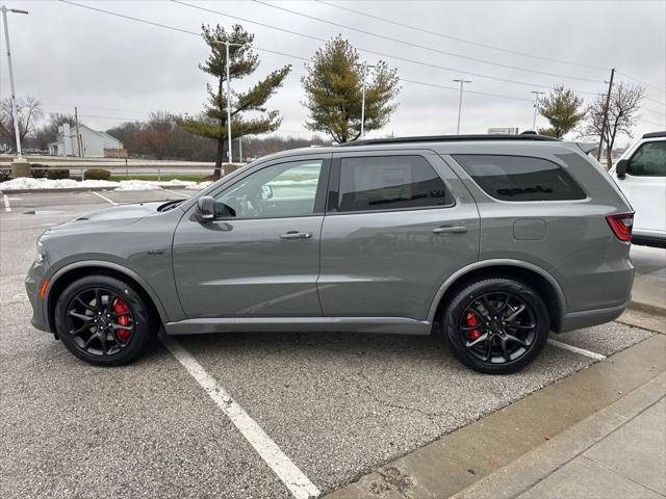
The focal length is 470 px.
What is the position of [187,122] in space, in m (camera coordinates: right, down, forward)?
(-9.59, -8.43, 30.73)

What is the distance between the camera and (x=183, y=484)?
238cm

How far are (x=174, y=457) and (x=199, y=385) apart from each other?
0.82 m

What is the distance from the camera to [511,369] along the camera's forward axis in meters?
3.56

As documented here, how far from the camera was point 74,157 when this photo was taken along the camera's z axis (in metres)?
74.5

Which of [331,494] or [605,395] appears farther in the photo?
[605,395]

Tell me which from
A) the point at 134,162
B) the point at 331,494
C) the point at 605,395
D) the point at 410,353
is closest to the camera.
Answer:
the point at 331,494

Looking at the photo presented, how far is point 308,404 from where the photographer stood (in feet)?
10.3

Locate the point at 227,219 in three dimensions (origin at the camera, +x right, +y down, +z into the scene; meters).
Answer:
(-0.79, -0.22, 3.49)

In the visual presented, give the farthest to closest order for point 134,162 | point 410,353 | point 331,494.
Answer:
point 134,162 → point 410,353 → point 331,494

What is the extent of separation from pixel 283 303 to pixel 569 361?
8.00 feet

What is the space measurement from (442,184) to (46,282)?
3092mm

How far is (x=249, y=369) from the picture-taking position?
3631 mm

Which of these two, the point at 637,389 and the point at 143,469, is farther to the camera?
the point at 637,389

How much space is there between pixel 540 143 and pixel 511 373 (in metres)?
1.77

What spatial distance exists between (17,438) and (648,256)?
8903 millimetres

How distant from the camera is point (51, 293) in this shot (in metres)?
3.60

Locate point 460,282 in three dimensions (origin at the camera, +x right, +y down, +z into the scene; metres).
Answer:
(0.97, 0.25, 3.53)

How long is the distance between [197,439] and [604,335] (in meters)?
3.86

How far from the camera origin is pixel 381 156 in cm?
353

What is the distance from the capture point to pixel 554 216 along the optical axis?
3.36 meters

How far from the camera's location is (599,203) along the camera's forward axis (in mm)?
3414
